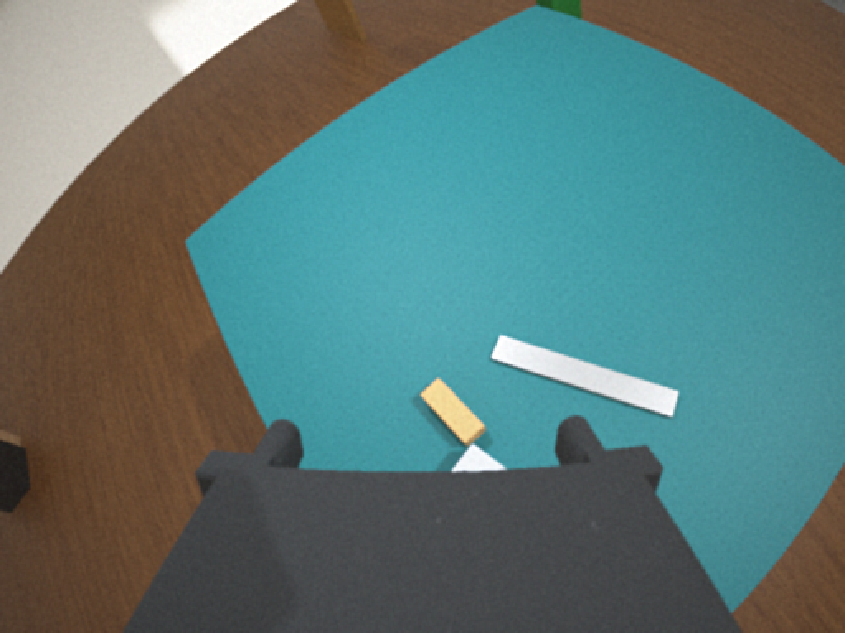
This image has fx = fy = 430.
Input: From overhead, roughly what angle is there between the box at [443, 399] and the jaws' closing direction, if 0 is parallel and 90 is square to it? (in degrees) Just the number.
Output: 50
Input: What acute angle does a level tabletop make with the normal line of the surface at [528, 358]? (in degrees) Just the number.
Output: 89
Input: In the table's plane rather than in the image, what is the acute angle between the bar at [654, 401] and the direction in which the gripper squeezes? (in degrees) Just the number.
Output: 26
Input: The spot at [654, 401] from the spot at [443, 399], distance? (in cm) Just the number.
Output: 20
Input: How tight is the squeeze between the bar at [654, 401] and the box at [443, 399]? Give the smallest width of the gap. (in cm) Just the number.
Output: 5
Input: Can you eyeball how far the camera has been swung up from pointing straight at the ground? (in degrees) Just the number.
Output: 30
